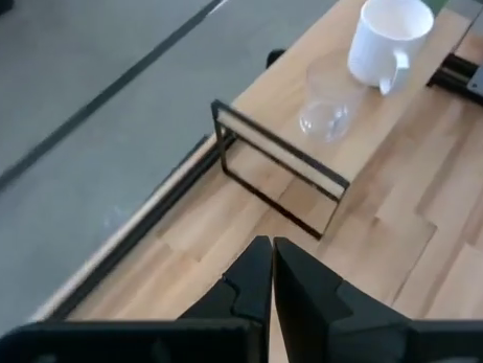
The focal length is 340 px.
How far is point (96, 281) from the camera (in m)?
0.517
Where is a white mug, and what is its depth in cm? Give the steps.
Position in the image: (396, 21)
Edge pixels: (357, 25), (415, 54)
Apparent size = √((415 - 357)² + (54 - 25)²) = 65 px
Real size ≈ 7.9 cm
Distance from the camera = focal length × real size / apparent size = 340 × 7.9 / 65 = 41.3 cm
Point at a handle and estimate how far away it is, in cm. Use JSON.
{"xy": [391, 84], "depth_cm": 41.8}
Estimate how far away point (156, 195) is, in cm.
57.4
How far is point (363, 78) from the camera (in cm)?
46.8
